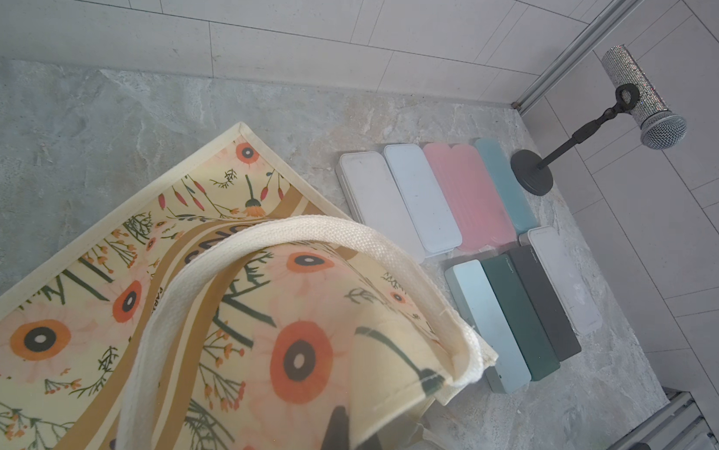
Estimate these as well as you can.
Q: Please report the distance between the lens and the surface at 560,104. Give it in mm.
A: 775
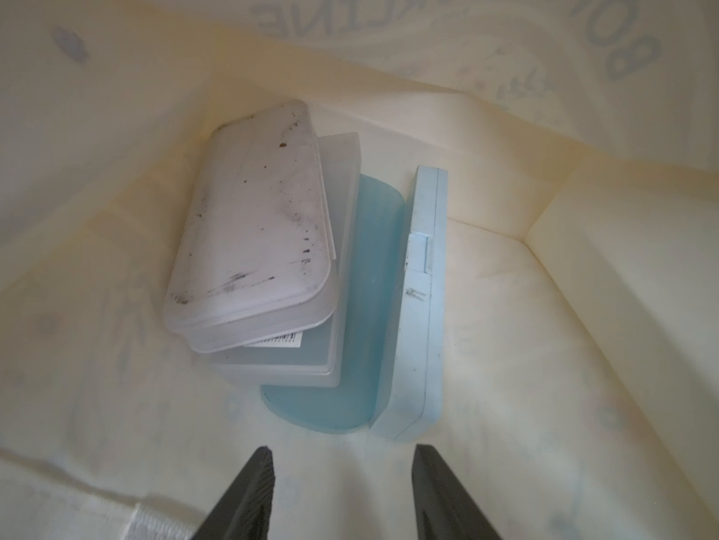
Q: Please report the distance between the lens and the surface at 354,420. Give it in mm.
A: 196
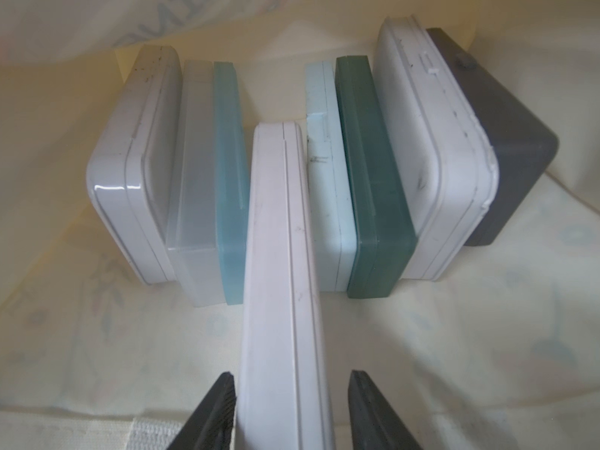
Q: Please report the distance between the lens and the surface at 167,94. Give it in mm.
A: 178
